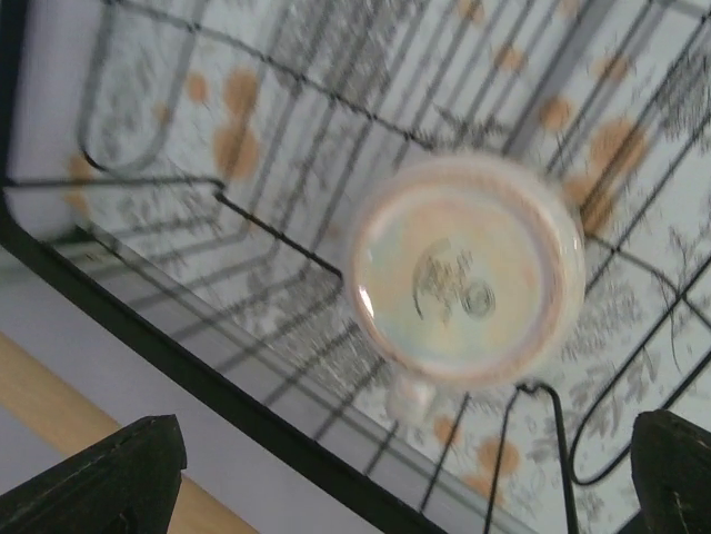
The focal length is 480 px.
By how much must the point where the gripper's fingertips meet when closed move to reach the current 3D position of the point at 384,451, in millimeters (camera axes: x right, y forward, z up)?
(13, 265, -104)

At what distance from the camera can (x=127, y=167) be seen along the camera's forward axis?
40.2 centimetres

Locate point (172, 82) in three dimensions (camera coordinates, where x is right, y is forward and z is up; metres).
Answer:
(-0.135, 0.367, 0.136)

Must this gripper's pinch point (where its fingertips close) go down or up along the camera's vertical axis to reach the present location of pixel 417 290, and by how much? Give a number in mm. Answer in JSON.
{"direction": "up", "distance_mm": 26}

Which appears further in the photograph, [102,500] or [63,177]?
[63,177]

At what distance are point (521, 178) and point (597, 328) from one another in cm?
17.3

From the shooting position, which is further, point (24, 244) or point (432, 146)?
point (432, 146)

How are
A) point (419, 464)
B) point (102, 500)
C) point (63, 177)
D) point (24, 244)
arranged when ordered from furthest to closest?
1. point (63, 177)
2. point (419, 464)
3. point (24, 244)
4. point (102, 500)

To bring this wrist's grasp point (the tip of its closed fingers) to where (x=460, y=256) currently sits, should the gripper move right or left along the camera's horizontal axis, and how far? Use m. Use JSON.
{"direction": "right", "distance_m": 0.026}

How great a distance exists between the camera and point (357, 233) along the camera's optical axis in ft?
0.582

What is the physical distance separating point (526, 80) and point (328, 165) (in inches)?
5.38

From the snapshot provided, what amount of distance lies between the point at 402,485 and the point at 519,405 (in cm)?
11.3

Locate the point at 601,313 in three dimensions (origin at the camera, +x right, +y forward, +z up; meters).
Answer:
(0.148, 0.277, -0.028)

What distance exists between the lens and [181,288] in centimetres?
40.6

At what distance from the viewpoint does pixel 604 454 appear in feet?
0.965

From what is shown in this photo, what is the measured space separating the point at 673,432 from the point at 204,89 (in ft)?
1.181

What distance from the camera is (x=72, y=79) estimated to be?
15.51 inches

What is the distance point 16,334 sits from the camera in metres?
0.362

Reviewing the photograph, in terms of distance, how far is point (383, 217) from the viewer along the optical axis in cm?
17.0

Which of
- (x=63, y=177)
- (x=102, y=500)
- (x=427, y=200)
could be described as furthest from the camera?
(x=63, y=177)

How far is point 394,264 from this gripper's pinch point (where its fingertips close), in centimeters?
8.6

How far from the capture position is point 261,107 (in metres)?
0.341

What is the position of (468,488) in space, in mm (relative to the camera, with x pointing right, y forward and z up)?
(81, 338, -159)

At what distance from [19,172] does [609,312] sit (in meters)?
0.447

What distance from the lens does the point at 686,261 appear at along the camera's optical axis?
9.99 inches

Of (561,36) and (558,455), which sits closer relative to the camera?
(561,36)

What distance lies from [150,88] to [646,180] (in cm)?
35.0
